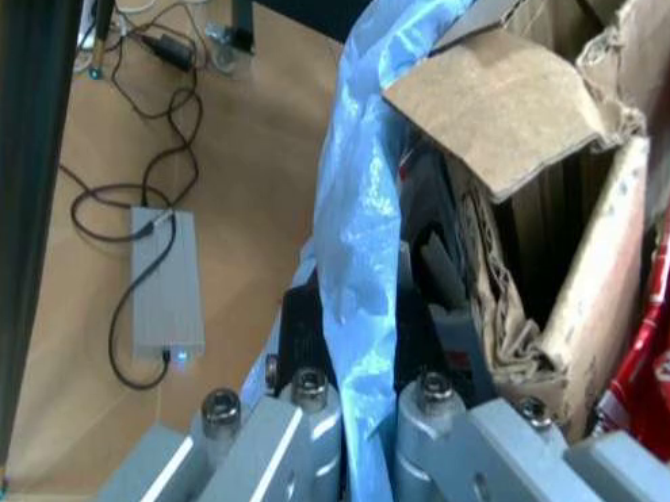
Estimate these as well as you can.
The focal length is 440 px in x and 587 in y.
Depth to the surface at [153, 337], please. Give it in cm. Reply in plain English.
The estimated depth of the surface at [153, 337] from the camera is 83.3 cm.

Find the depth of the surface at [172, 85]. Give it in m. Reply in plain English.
Measured from the camera, the surface at [172, 85] is 1.211 m away.

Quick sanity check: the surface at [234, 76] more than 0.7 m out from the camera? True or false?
True.

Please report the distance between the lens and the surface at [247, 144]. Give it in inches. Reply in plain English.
In camera coordinates, the surface at [247, 144] has a depth of 48.9 in.

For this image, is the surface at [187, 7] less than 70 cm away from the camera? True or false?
False.

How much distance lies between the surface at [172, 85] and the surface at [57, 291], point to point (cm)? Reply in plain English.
Straight-line distance, the surface at [172, 85] to the surface at [57, 291]: 56.9 cm.

